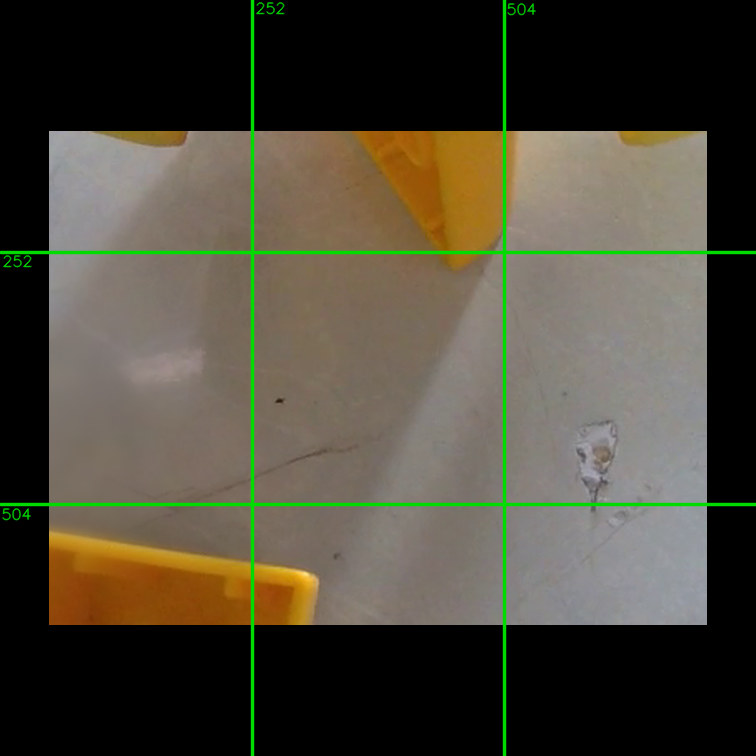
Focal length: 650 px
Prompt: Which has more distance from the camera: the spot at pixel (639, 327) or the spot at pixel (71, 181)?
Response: The spot at pixel (71, 181) is more distant.

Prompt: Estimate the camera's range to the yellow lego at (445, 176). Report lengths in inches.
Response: That's 2.9 in.

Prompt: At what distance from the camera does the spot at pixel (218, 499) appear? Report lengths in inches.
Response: The spot at pixel (218, 499) sits about 3.5 in away.

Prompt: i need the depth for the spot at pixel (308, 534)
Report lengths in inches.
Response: The spot at pixel (308, 534) sits about 3.4 in away.

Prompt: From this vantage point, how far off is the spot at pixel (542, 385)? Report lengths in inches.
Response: That's 3.4 in.

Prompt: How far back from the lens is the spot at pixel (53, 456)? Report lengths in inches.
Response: I'd estimate 3.8 in.

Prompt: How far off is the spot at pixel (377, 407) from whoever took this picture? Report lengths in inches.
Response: I'd estimate 3.6 in.

